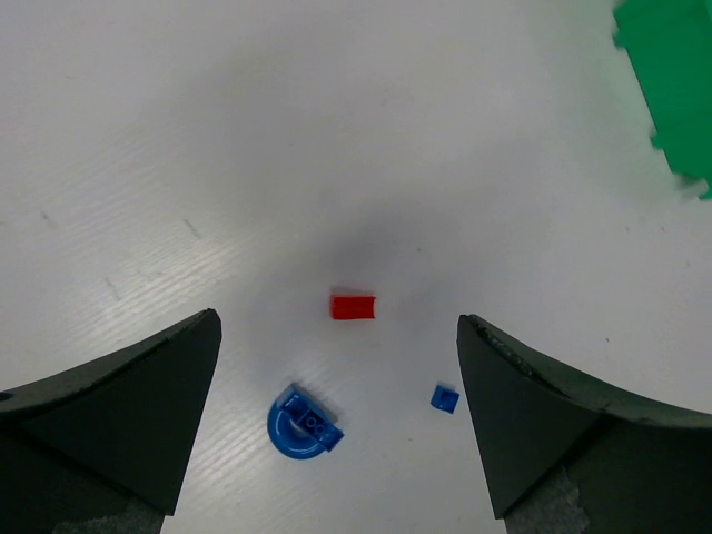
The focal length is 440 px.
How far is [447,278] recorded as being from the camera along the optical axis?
33.0cm

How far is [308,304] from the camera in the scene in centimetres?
30.9

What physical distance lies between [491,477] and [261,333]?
21.3cm

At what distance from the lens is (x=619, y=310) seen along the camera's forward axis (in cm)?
36.0

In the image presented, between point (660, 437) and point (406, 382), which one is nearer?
point (660, 437)

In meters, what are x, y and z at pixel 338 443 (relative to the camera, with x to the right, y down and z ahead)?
(-0.011, 0.126, 0.315)

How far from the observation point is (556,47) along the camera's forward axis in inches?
13.60

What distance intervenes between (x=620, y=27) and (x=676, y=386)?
306mm

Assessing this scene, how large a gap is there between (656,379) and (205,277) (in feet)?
1.240

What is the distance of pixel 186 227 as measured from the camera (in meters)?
0.293

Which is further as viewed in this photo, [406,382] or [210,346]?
[406,382]

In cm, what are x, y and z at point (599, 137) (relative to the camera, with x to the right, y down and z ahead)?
(20.1, -10.9, 35.4)

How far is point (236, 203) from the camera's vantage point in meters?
0.299

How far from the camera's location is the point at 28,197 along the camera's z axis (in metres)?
0.274

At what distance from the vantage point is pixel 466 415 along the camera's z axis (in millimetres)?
334

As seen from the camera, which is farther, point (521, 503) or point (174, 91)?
point (174, 91)

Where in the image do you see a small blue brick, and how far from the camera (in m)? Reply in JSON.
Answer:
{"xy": [445, 396], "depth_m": 0.323}

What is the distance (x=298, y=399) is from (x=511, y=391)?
0.711 feet
